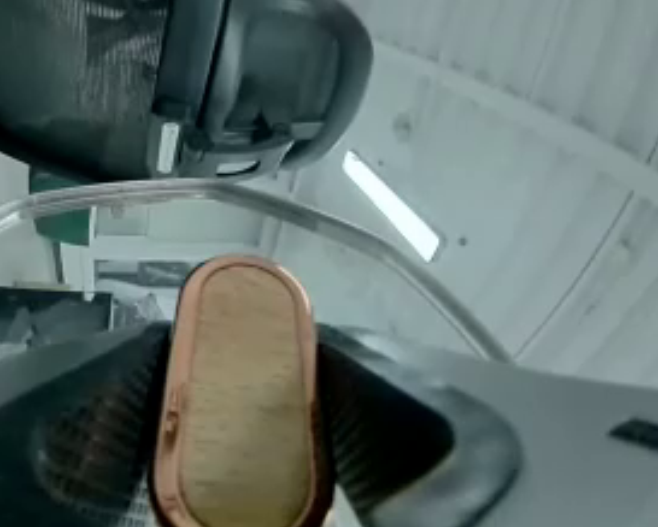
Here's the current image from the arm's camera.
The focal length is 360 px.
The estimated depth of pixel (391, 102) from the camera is 282.7 centimeters.
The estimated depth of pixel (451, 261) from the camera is 253.8 centimeters.
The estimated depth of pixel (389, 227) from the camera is 309.7 centimeters.
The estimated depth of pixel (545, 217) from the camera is 192.2 centimeters.
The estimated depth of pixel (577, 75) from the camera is 159.7 centimeters.
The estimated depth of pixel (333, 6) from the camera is 29.0 centimeters.
